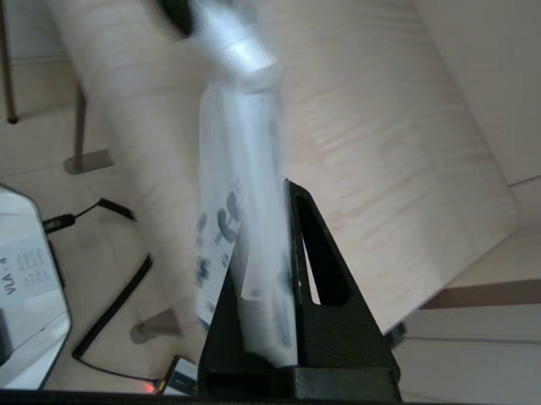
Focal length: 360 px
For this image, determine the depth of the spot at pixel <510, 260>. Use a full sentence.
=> From the lens, the spot at pixel <510, 260> is about 31 cm away.
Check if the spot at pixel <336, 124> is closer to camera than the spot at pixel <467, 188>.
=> Yes.
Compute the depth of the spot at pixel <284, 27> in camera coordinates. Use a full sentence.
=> The spot at pixel <284, 27> has a depth from the camera of 31 cm.
